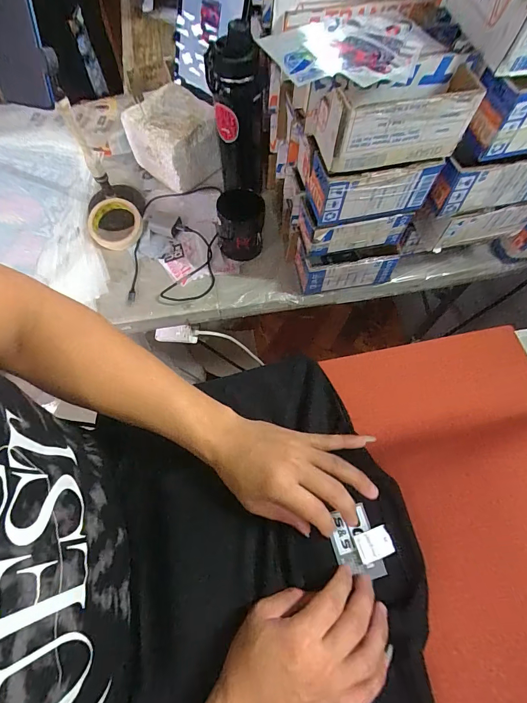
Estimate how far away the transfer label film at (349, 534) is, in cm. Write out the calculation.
Opposite edges: (357, 503), (383, 576)
Real size ≈ 7.6 cm
Apparent size = √((383 − 357)² + (576 − 503)²) = 77 px
Focal length ≈ 360 px
Distance from the camera = focal length × real size / apparent size = 360 × 7.6 / 77 = 35.5 cm
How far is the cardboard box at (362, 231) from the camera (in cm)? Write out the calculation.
Opposite edges: (298, 221), (404, 233)
Real size ≈ 16.1 cm
Apparent size = √((404 − 298)² + (233 − 221)²) = 107 px
Distance from the camera = focal length × real size / apparent size = 360 × 16.1 / 107 = 54.2 cm
